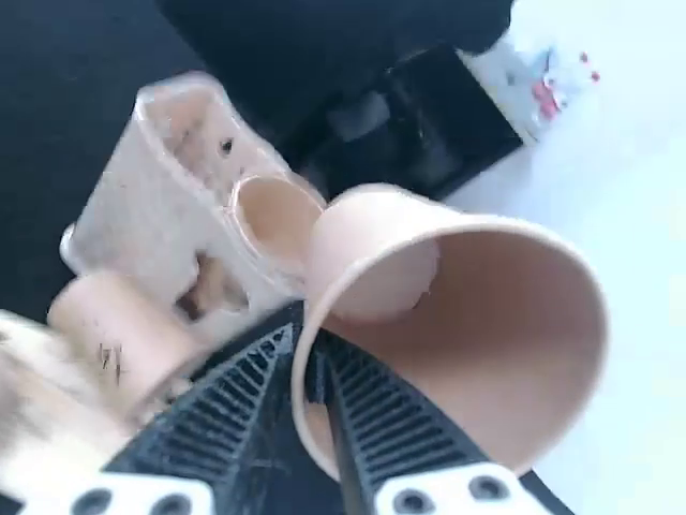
Q: How do the point at (71,163) and the point at (50,431) compare, which is closer to the camera? Tell me briefly.
A: The point at (50,431) is closer to the camera.
Q: How far is the point at (539,416) from me, looking through this camera? Answer in inches. Tell me briefly.
A: I'd estimate 5.8 in.
Q: Give me the direct distance from the point at (71,163) to the point at (43,298). Answer in inches. Tell me briefly.
A: 4.5 in
